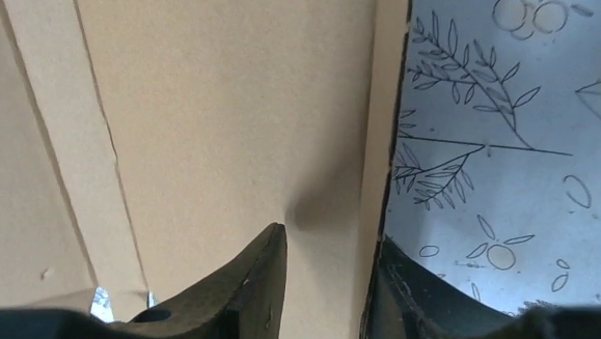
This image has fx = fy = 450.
**Question:** Depth reading at point x=503, y=73 in cm? Leave out the unit.
**Answer:** 12.7

**Question:** Taking 10cm as the threshold, is point x=412, y=143 beyond it from the camera? Yes or no?
**Answer:** yes

**Question:** For point x=417, y=130 and point x=506, y=102, which is farther from the camera?
**Answer:** point x=417, y=130

**Question:** Taking 20cm as the threshold, is point x=528, y=122 beyond it from the camera? Yes or no?
**Answer:** no

**Question:** Estimate how far point x=412, y=143 lies from point x=503, y=73 in the physical scene. Report lengths in cm. Leave out the unit.
**Answer:** 3.8

**Question:** how far is it point x=417, y=130 to point x=567, y=216
Report lengths in cm. Leave out the unit.
**Answer:** 5.3

